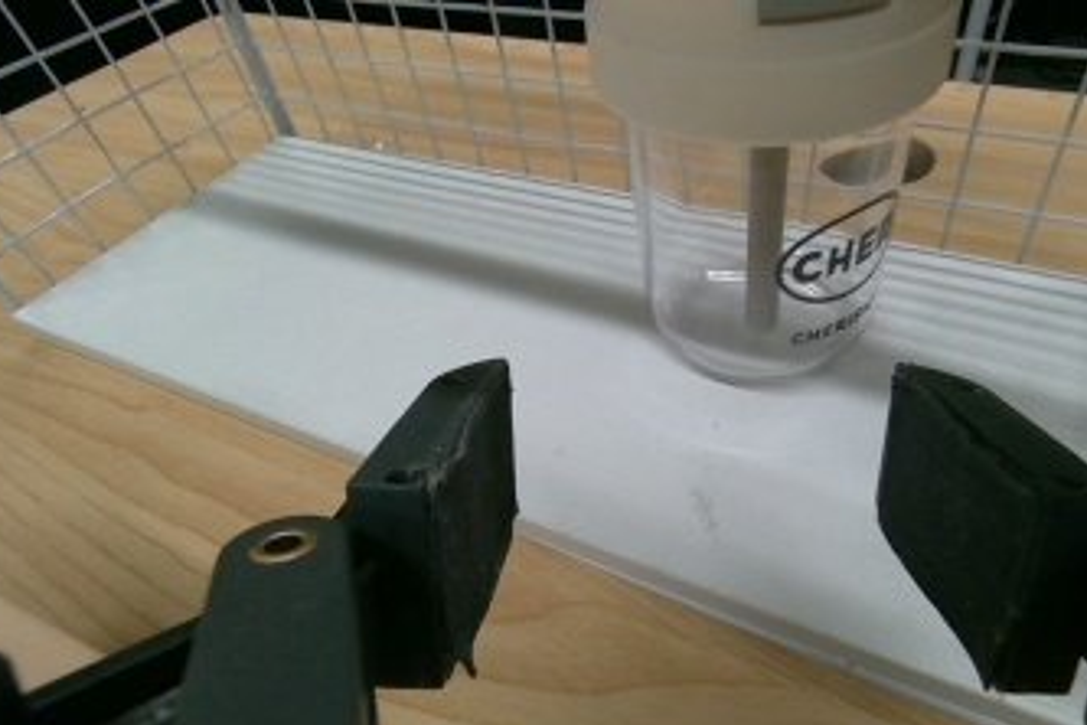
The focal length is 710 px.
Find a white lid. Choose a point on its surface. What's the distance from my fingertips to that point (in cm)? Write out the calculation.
Where the fingertips would meet: pixel (698, 433), depth ≈ 11.2 cm
White lid: pixel (745, 73), depth ≈ 13.9 cm
Forward = object depth − fingertip depth = 13.9 − 11.2 = 2.7 cm
Right of the fingertips ≈ 1.2 cm
Down from the fingertips ≈ -6.9 cm
Total distance = √(forward² + right² + down²) = √(2.7² + 1.2² + (-6.9)²) = 7.5 cm
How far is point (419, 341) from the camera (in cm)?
24.6
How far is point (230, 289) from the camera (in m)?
0.28
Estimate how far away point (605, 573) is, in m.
0.20
